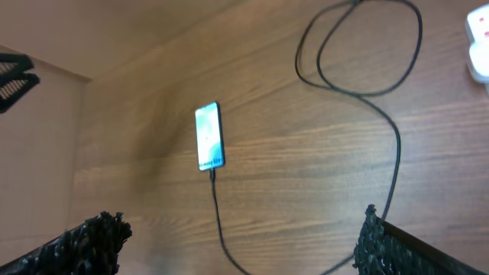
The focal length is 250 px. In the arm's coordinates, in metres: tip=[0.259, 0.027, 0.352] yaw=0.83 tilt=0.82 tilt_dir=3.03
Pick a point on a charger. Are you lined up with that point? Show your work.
Charger: pixel (398, 145)
Spot straight below the gripper: (363, 198)
Offset right in the image ≈ 0.057 m
Offset up in the image ≈ 0.083 m
Image right, in the arm's axes = (cos(yaw), sin(yaw)) = (cos(0.83), sin(0.83)) = (0.675, 0.738)
Image up, in the arm's axes = (-sin(yaw), cos(yaw)) = (-0.738, 0.675)
Move = offset right × image right + offset up × image up = 0.057 × (0.675, 0.738) + 0.083 × (-0.738, 0.675) = (-0.023, 0.098) m
New position = tip + move = (0.259, 0.027) + (-0.023, 0.098) = (0.236, 0.125) m
Distance to move = √((-0.023)² + 0.098²) = 0.101 m
Lined up (within 0.02 m)? 0.101 ≥ 0.02, so no
